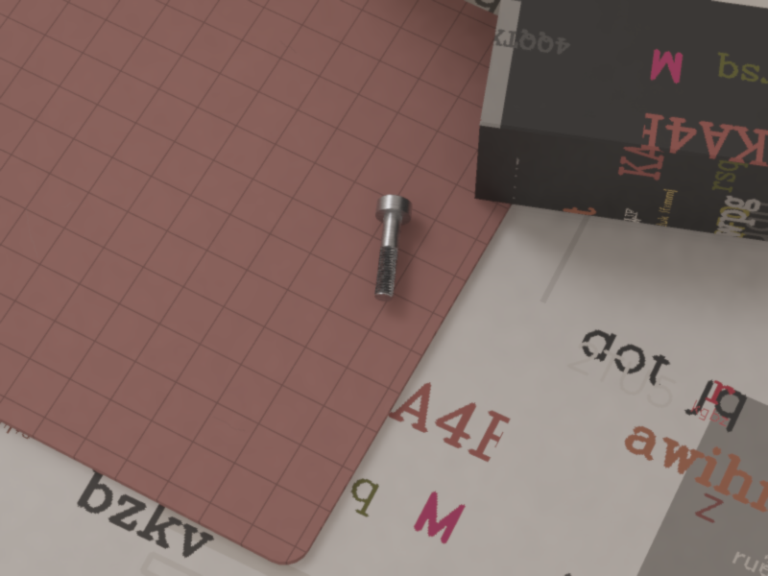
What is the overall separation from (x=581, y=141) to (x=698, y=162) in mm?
36

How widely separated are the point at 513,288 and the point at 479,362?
0.092 feet

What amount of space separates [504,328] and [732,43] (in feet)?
0.37

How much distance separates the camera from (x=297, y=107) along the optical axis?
0.76 meters

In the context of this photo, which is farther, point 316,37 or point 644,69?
point 316,37

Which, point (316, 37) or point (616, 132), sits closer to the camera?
point (616, 132)

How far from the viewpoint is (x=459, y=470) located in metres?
0.71

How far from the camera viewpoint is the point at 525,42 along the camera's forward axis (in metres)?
0.72

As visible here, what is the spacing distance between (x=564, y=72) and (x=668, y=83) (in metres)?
0.03

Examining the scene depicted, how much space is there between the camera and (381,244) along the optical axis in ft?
2.41

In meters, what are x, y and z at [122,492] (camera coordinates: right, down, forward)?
(-0.079, 0.062, 0.708)

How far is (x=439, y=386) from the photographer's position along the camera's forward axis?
723mm

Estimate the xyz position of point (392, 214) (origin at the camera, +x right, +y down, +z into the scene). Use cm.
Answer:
(0.3, -2.3, 73.7)

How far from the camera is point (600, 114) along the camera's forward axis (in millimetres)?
707

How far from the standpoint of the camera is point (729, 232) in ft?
2.43

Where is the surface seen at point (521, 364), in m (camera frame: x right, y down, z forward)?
(0.043, 0.024, 0.726)

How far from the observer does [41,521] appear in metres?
0.70

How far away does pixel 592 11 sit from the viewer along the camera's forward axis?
0.72 meters

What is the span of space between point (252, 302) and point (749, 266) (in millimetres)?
158

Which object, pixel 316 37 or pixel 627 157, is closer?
pixel 627 157

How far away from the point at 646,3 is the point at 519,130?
0.06 meters
